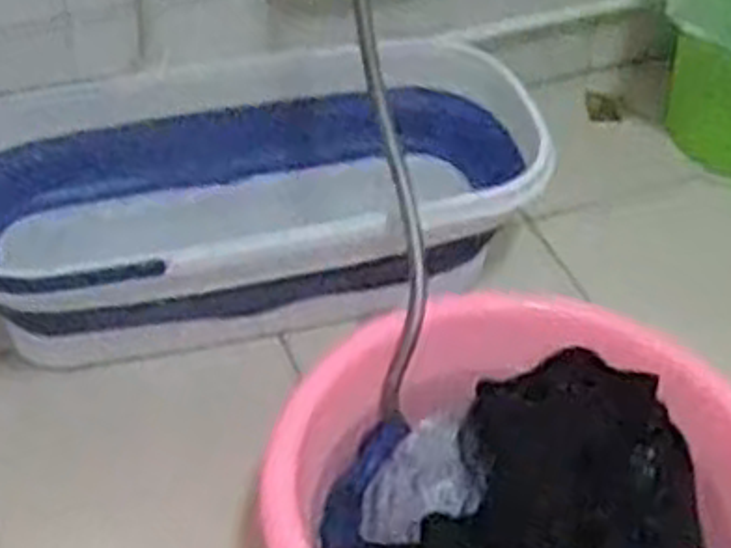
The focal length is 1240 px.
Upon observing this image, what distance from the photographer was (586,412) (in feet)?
3.195

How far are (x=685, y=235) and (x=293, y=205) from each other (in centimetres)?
46.5

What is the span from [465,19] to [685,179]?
0.337m

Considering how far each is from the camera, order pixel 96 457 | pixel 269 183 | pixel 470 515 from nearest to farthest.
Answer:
pixel 470 515 → pixel 96 457 → pixel 269 183

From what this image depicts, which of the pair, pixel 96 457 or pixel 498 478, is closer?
pixel 498 478

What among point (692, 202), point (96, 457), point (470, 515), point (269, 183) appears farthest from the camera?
point (692, 202)

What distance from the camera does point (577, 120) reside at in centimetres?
146.1

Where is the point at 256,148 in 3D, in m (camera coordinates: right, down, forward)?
(-0.107, -0.123, 1.220)

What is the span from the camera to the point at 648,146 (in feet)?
4.722

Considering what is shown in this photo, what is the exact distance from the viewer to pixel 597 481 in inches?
37.29

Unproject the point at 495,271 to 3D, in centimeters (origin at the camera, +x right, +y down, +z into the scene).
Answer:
(12.9, -0.3, 124.1)

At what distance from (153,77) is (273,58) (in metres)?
0.119

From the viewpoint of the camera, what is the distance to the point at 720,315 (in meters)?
1.362

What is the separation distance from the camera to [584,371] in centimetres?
99.9

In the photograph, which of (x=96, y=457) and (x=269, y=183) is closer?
(x=96, y=457)

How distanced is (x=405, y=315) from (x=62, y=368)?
33.9 centimetres

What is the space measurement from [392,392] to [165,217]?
1.078ft

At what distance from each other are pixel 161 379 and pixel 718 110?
0.700 m

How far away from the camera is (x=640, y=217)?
143.1cm

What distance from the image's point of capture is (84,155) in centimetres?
114.7

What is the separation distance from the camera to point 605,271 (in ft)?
4.680

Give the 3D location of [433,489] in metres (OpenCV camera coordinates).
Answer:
(0.052, 0.165, 0.946)

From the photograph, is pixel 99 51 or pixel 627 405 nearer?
pixel 627 405
